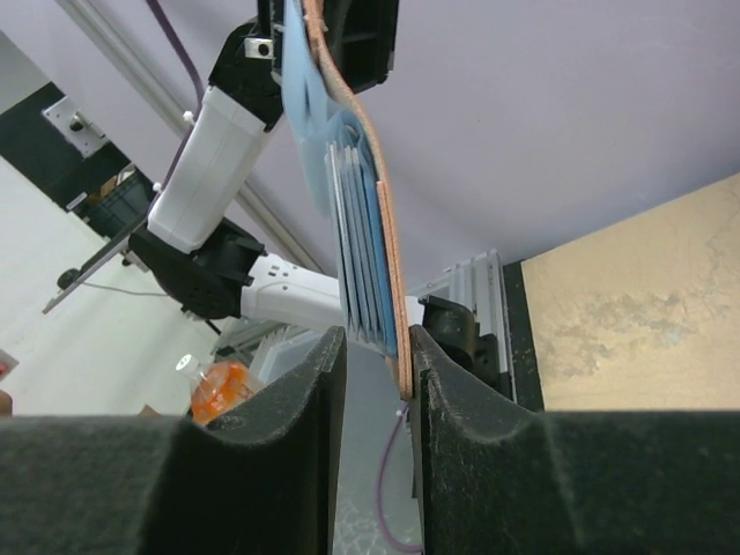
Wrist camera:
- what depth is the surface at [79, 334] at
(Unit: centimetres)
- Roughly 256.4 centimetres.
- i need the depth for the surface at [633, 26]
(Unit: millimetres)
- Roughly 545 millimetres.
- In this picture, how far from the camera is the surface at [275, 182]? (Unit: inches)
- Roughly 29.8 inches.
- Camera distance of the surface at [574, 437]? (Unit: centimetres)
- Roughly 3.3 centimetres.
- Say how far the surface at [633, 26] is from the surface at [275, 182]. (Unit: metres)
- Roughly 0.544 metres.
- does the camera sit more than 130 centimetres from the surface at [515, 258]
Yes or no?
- No.
